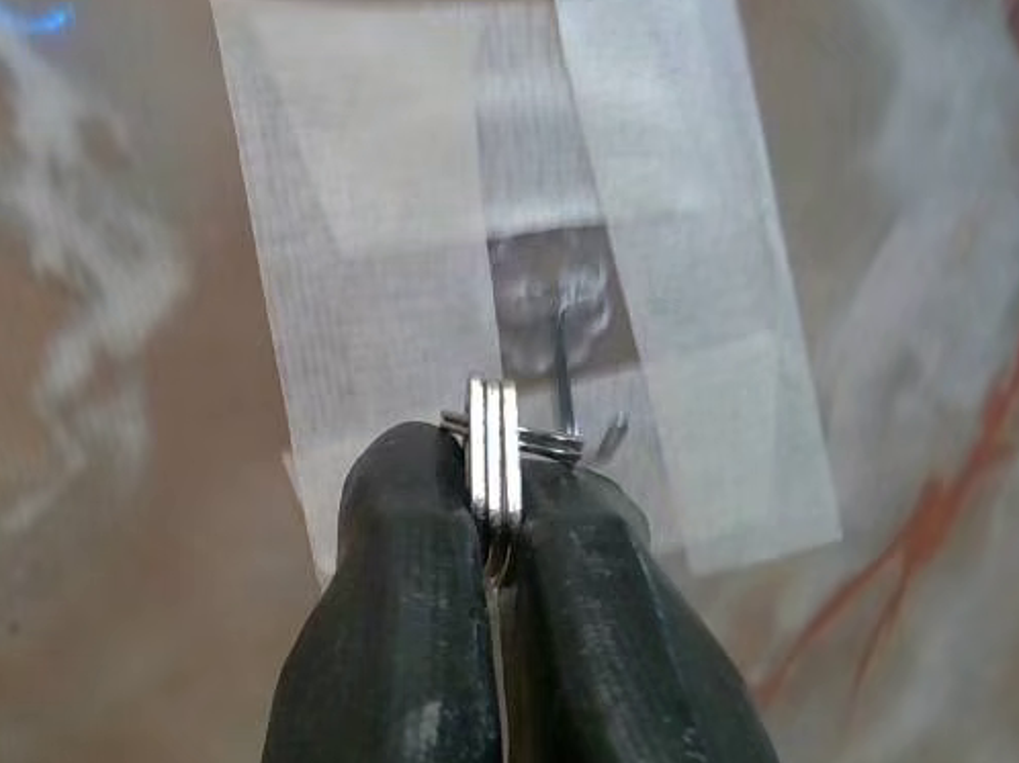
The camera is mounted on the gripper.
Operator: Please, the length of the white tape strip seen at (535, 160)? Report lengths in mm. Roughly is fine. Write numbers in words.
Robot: thirty-five millimetres
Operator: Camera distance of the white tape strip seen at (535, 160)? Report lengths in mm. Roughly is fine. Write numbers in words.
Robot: one hundred thirty-two millimetres
